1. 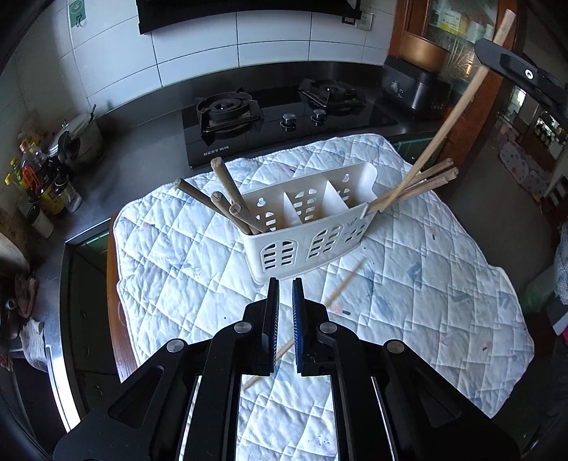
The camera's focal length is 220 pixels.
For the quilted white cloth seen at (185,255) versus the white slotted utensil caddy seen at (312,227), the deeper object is the quilted white cloth.
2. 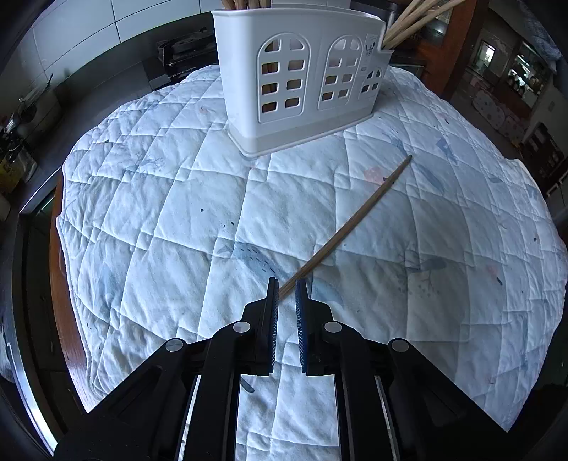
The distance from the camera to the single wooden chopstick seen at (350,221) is 17.8 centimeters.
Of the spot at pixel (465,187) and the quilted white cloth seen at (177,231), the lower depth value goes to the quilted white cloth seen at (177,231).
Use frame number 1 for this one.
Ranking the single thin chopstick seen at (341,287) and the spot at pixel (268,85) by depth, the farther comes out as the spot at pixel (268,85).
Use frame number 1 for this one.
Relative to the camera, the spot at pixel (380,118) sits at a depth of 70.2 centimeters.
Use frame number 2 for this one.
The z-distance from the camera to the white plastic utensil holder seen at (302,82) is 15.6 centimeters.
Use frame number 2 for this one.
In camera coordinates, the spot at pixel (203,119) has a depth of 24.0 centimeters.
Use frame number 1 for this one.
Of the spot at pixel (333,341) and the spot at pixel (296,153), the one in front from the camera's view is the spot at pixel (333,341).
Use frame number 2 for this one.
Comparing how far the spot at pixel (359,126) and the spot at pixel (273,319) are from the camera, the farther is the spot at pixel (359,126).
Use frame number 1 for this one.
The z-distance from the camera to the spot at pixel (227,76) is 71.2 centimeters.
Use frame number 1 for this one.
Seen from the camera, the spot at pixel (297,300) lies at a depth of 9.9 centimeters.
